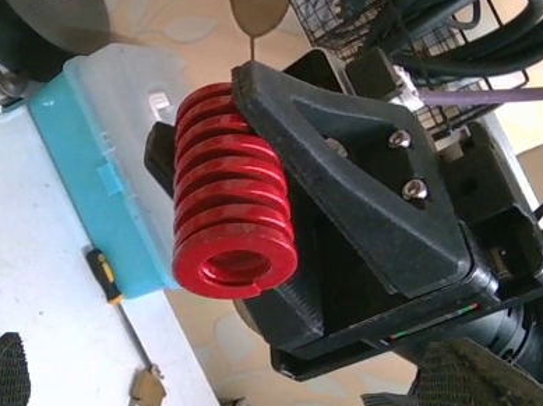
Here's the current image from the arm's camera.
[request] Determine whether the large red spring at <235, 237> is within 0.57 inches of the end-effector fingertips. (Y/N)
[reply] N
